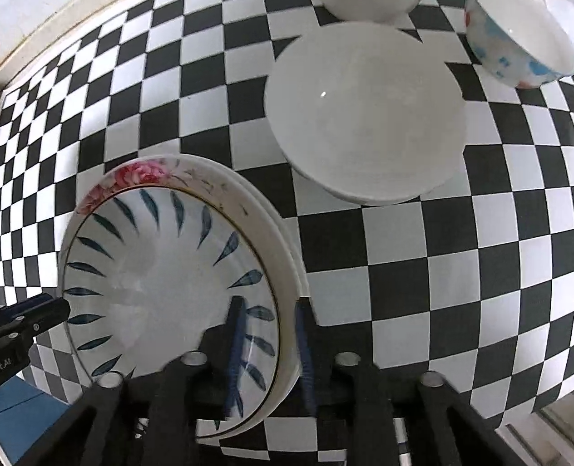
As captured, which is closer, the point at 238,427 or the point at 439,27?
the point at 238,427

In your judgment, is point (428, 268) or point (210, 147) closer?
point (428, 268)

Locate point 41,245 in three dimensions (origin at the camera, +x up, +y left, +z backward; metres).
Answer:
(-0.014, 0.278, -0.227)

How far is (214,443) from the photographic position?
0.623 ft

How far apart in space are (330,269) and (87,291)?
0.187m

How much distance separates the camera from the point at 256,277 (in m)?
0.151

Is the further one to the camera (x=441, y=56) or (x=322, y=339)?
(x=441, y=56)

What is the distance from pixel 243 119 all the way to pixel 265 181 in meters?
0.053

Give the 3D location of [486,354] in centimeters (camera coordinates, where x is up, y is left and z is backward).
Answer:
(-9.3, -15.7, -16.2)

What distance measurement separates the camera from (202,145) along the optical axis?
19.9 cm

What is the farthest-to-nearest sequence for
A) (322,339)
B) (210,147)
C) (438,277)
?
(210,147) → (438,277) → (322,339)

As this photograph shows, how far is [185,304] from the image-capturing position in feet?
0.530

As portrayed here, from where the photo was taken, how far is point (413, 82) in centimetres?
13.9

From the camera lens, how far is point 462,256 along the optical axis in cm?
17.0

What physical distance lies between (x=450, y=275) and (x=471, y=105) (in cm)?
13.4

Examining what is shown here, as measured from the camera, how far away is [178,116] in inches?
8.04

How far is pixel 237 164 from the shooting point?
195 mm

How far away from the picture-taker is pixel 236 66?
0.199 metres

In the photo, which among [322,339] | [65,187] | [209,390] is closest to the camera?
[209,390]

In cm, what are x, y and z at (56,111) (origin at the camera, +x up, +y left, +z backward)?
(15.2, 28.1, -23.4)

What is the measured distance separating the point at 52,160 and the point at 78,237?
0.155 metres

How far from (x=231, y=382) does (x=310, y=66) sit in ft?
0.532

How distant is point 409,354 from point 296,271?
0.359 feet
